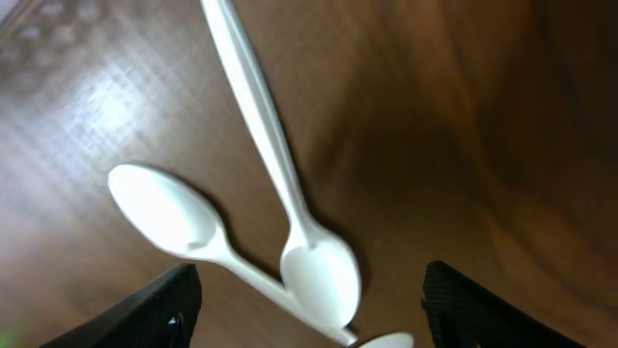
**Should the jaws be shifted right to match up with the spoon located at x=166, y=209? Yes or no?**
No

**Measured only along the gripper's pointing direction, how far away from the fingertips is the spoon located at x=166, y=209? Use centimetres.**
About 5.9 centimetres

